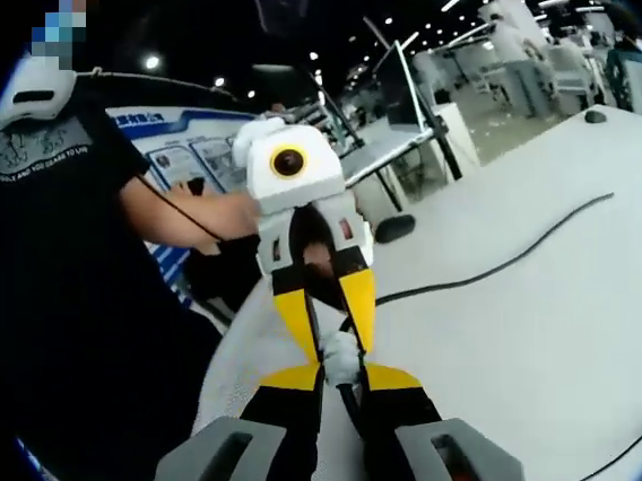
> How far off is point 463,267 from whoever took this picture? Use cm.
32.0 centimetres
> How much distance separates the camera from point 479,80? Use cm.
277.8 centimetres
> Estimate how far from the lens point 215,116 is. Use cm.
269.4 centimetres
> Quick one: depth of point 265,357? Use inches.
10.5 inches
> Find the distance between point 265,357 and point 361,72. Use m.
5.172 metres
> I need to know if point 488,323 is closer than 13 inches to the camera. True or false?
true
